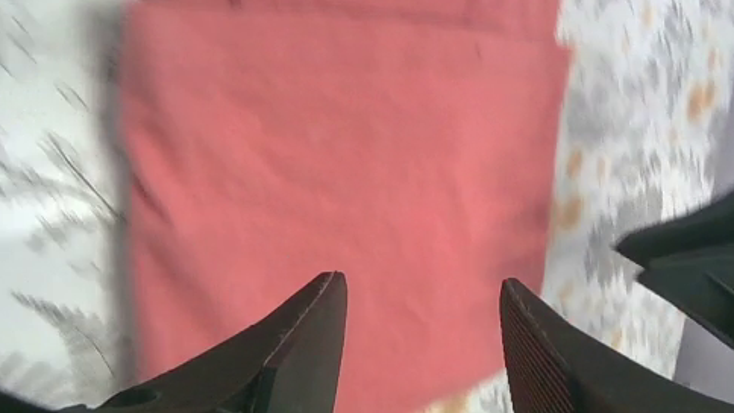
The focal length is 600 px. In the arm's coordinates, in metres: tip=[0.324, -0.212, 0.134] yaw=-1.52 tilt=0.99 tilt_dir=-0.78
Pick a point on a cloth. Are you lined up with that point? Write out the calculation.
Cloth: pixel (346, 66)
Spot straight below the gripper: (201, 208)
Error right in the picture: about 0.065 m
Error up in the picture: about 0.050 m
Picture right, in the arm's axes = (cos(yaw), sin(yaw)) = (cos(-1.52), sin(-1.52)) = (0.051, -0.999)
Picture up, in the arm's axes = (-sin(yaw), cos(yaw)) = (0.999, 0.051)
Move = error right * picture right + error up * picture up = 0.065 * (0.051, -0.999) + 0.050 * (0.999, 0.051) = (0.053, -0.062) m
Goal = tip + move = (0.324, -0.212) + (0.053, -0.062) = (0.377, -0.274) m
Length of the move = sqrt(0.053^2 + (-0.062)^2) = 0.082 m
Lined up (within 0.02 m)? 0.082 >= 0.02, so no
